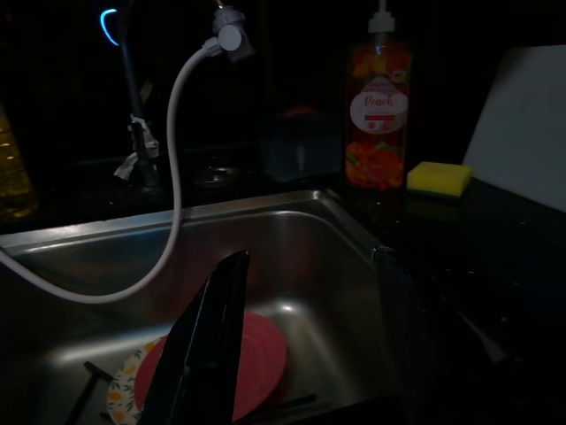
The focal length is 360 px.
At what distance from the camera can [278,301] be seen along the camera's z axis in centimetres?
59.4

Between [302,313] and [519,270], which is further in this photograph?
[302,313]

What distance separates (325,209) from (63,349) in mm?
443

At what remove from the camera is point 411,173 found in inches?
19.94

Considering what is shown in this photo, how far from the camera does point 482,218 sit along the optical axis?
430mm

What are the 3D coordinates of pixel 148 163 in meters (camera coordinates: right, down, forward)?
(-0.190, -0.060, 0.511)

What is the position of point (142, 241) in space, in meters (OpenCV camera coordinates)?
(-0.203, 0.052, 0.524)

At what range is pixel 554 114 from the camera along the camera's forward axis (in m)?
0.447

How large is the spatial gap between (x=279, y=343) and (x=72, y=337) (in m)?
0.311

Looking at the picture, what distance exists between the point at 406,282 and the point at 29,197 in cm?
58.9

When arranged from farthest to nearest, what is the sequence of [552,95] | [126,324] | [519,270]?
[126,324] → [552,95] → [519,270]

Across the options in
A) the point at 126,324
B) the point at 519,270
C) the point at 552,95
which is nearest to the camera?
the point at 519,270

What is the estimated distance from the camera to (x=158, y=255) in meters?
0.536

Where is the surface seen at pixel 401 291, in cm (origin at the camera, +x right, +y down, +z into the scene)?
(2.9, 2.1, 8.8)

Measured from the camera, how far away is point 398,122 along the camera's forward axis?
19.14 inches

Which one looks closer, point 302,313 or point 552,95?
point 552,95

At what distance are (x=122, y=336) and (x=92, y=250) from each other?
151 mm

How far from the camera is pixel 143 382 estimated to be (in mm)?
482

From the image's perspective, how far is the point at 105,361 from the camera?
1.752ft

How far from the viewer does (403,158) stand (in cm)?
51.0

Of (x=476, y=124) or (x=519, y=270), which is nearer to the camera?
(x=519, y=270)

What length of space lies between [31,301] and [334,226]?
0.431 m

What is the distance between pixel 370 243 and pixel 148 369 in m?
0.354
